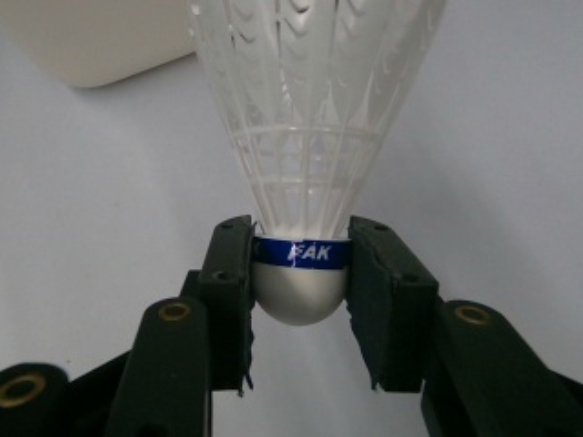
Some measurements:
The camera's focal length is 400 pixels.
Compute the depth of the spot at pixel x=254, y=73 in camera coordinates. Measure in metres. Looks like 0.068 metres.
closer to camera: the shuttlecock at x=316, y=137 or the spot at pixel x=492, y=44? The shuttlecock at x=316, y=137, it seems.
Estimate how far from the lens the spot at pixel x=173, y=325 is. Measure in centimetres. 6.2 centimetres or so.
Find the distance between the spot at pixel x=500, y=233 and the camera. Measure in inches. Maybe 7.0 inches.
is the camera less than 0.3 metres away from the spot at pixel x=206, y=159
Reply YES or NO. YES
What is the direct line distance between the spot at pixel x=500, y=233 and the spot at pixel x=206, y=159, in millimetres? The distance is about 136 millimetres.
